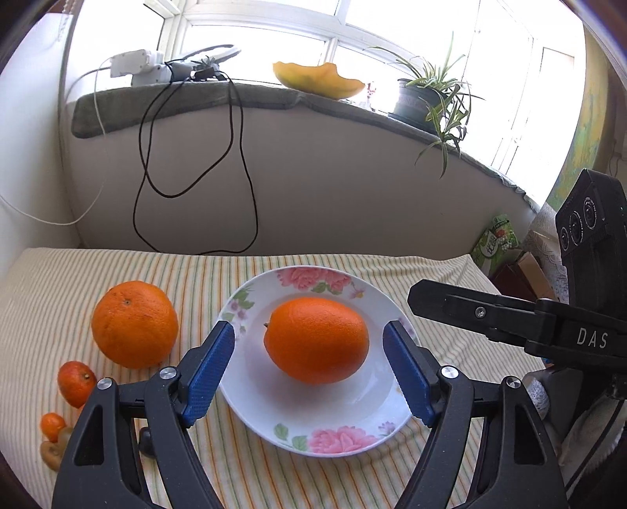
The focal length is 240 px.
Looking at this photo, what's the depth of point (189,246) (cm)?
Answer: 44.4 centimetres.
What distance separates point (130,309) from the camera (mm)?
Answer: 129 millimetres.
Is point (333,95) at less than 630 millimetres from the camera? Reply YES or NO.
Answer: YES.
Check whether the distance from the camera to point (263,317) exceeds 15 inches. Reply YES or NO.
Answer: NO.
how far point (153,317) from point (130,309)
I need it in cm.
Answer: 1.8 centimetres.
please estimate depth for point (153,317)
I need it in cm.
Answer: 13.7 centimetres.
